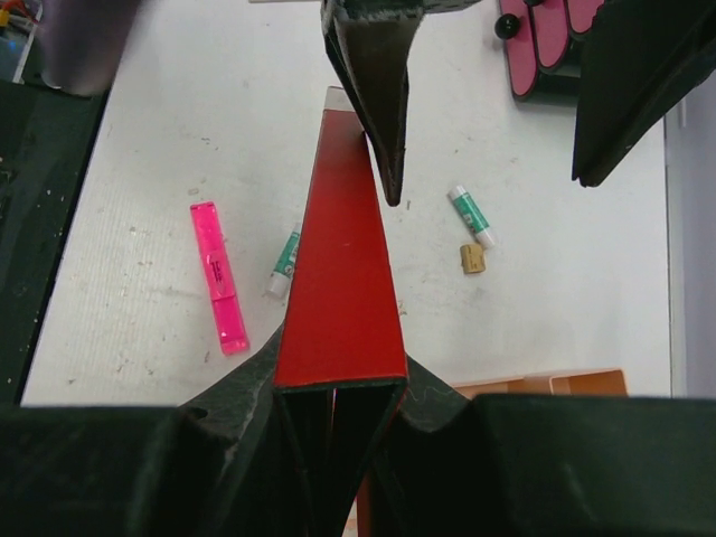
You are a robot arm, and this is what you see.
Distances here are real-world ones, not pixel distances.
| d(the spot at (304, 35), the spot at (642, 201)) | 488mm. |
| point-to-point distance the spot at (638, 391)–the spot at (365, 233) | 601mm. |
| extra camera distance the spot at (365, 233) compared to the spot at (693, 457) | 81mm. |
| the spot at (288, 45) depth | 580mm. |
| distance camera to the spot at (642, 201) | 651mm. |
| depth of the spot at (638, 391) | 588mm. |
